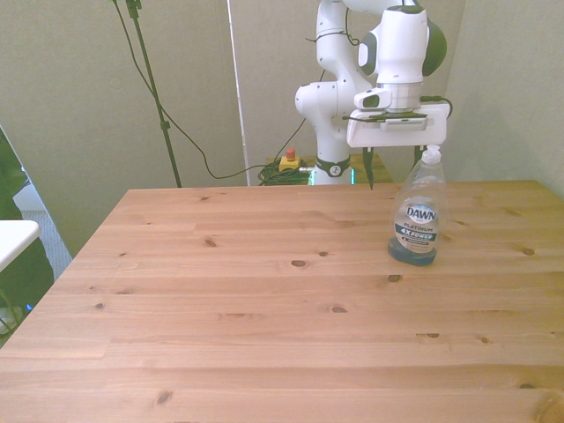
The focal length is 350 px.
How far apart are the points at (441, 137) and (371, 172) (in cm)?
15.4
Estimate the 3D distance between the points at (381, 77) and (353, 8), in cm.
29.2
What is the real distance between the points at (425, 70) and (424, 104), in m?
0.09
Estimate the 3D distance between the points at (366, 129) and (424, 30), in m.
0.20
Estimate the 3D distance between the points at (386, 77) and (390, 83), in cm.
1.5
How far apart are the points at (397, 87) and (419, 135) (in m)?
0.12
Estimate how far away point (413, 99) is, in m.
0.66
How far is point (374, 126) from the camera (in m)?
0.71
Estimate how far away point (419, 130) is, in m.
0.70
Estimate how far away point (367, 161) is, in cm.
74.5
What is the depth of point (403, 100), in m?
0.65
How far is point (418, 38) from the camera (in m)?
0.61
